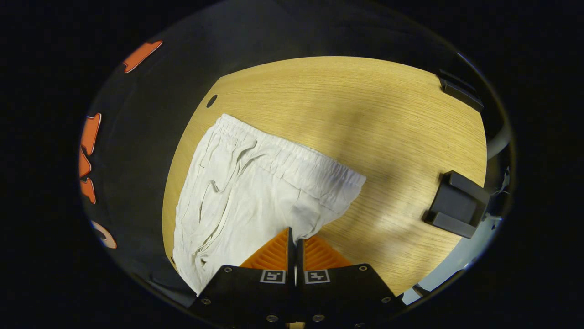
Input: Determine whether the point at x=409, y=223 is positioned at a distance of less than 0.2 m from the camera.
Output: Yes.
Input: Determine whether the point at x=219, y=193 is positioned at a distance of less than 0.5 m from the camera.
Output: Yes.
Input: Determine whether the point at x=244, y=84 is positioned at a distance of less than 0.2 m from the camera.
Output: No.
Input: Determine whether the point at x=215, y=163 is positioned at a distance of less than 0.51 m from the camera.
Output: Yes.
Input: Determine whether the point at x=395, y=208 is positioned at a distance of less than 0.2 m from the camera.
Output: Yes.
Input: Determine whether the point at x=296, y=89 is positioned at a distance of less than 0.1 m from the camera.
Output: No.
